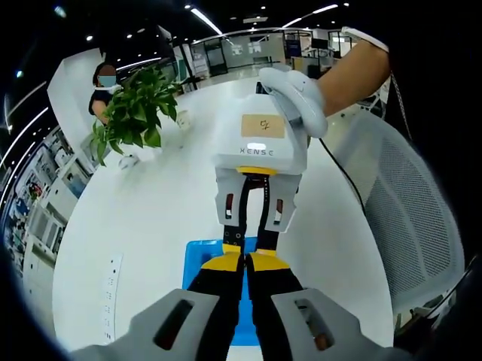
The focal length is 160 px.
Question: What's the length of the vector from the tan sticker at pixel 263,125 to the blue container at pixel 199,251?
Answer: ~24.0 centimetres.

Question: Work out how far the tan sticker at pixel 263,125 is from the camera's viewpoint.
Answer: ~9.2 centimetres.

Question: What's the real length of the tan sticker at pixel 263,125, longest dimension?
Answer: ~2.6 centimetres.

